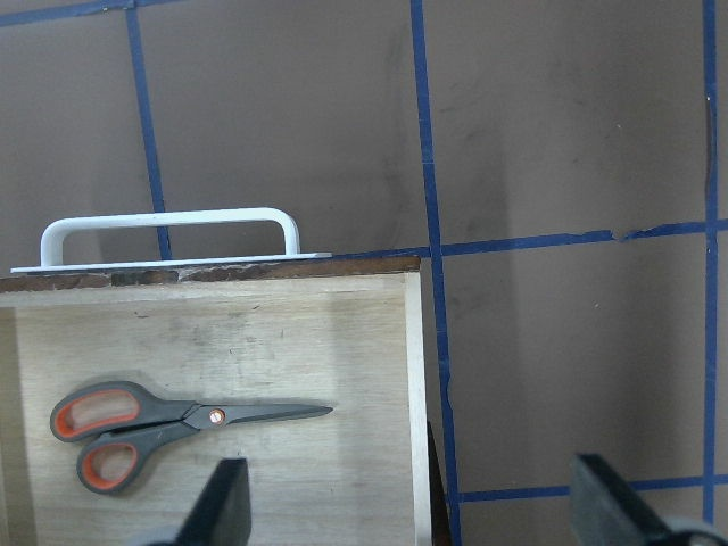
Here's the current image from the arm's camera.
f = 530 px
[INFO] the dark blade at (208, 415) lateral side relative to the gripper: left
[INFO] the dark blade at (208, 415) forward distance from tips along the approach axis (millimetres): 208
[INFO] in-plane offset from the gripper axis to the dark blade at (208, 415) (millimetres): left: 124 / down: 62
